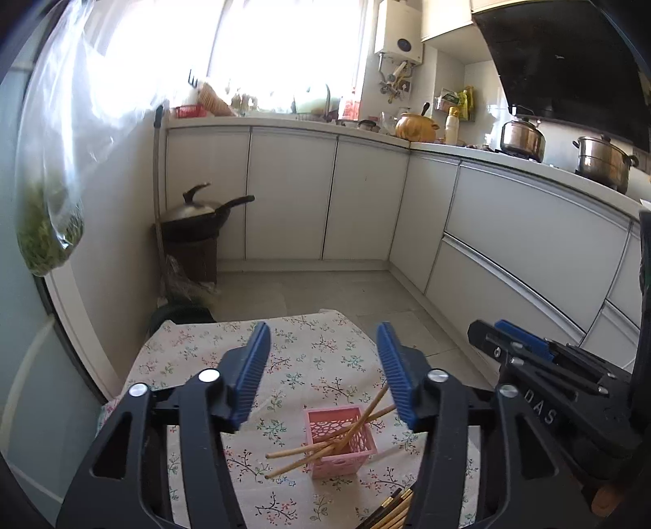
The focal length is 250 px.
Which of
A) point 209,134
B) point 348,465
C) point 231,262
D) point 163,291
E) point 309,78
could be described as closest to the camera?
point 348,465

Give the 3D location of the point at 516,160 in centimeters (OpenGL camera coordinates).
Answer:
(61.2, 34.0, -57.7)

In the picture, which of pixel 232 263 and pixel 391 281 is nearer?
pixel 232 263

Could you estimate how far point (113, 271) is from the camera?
545 mm

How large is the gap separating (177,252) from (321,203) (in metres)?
0.708

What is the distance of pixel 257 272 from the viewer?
51.52 inches

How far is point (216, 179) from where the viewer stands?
1.020 metres

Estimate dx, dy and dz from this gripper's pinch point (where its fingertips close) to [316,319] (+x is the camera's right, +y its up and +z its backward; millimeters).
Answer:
(-21, -94, -467)

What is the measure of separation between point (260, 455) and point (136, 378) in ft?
0.926

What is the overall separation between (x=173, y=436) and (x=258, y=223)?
1026 millimetres

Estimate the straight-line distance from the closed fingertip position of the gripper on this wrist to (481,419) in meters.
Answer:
0.089

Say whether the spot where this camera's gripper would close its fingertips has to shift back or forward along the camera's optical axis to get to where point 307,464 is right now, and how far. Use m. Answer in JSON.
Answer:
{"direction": "forward", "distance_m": 0.158}

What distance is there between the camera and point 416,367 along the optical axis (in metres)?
0.092

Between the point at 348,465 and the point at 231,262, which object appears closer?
the point at 348,465

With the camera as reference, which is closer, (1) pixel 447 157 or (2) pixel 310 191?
(1) pixel 447 157

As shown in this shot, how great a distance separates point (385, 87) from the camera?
1.444m

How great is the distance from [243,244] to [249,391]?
1.195m

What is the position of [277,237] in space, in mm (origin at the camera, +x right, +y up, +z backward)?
(-239, 148, -1239)

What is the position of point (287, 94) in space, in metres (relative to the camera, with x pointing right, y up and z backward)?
(-0.259, 1.164, -1.398)

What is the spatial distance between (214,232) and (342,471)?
2.934 feet

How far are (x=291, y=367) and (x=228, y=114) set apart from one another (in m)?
1.074

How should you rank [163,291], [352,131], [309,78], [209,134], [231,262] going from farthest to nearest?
[309,78] → [231,262] → [352,131] → [209,134] → [163,291]

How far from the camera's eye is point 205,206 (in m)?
0.855

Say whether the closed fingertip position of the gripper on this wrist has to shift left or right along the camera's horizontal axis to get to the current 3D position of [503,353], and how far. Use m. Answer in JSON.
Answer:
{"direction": "right", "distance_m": 0.096}

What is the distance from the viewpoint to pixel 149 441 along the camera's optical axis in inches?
1.92

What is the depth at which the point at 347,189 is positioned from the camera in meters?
1.209

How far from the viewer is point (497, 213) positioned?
2.323 ft
